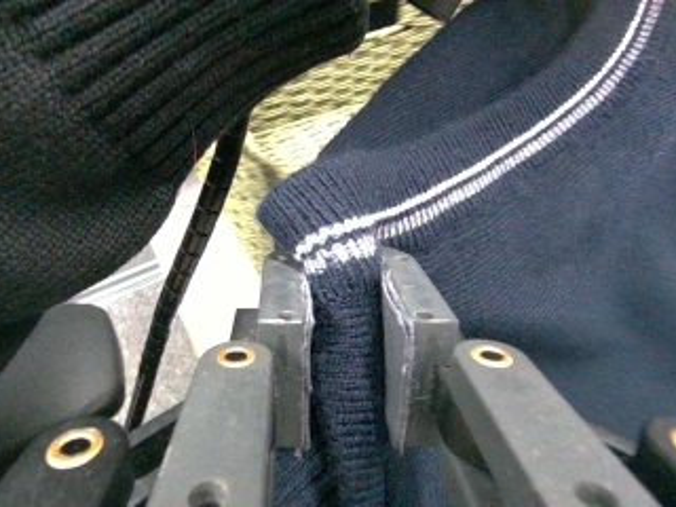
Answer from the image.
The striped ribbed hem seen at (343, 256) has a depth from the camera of 9.4 cm.
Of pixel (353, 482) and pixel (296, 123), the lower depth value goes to pixel (353, 482).
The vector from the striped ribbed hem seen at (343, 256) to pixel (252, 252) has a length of 23.4 cm.
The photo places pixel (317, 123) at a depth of 46.1 cm.
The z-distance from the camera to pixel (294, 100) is 44.0 cm.
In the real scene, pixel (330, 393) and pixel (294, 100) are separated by 39.3 cm, point to point.
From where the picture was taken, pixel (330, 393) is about 9.0 cm away.
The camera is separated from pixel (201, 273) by 31.7 cm.
